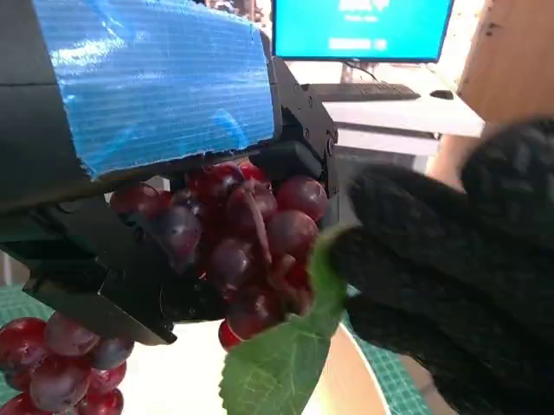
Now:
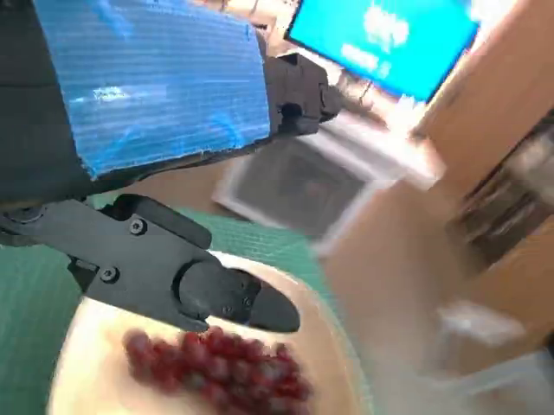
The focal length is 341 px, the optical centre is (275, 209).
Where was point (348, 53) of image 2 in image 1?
[337, 45]
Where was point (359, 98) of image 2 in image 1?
[371, 83]
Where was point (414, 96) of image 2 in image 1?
[423, 60]
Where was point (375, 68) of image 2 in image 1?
[370, 48]
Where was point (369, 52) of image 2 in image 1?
[358, 36]
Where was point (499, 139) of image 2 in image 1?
out of view
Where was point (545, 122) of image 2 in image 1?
out of view
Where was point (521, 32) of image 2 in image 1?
out of view
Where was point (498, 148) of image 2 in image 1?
out of view
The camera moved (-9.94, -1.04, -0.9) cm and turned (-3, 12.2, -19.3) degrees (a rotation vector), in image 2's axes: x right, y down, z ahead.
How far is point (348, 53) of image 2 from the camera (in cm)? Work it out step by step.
Same point in image 1: (337, 45)
Lens distortion: small
Corrected for the turn = (337, 45) rotated by (3, -12.2, 19.3) degrees = (319, 46)
Disparity in x = 319 - 348 = -29 px
Pixels from centre = 319 - 275 = 44 px
Depth = (focal length * move right - pixels from centre * move ahead) / disparity = (341 * (-9.94) - 44 * (-0.9)) / (-29) = (-3389.54 - (-39.6)) / (-29) = -3349.94 / (-29) = 115.5 cm
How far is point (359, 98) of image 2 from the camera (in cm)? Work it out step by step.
Same point in image 1: (371, 83)
Lens distortion: small
Corrected for the turn = (371, 83) rotated by (3, -12.2, 19.3) degrees = (336, 95)
Disparity in x = 336 - 359 = -23 px
Pixels from centre = 336 - 275 = 61 px
Depth = (focal length * move right - pixels from centre * move ahead) / disparity = (341 * (-9.94) - 61 * (-0.9)) / (-23) = (-3389.54 - (-54.9)) / (-23) = -3334.64 / (-23) = 145.0 cm
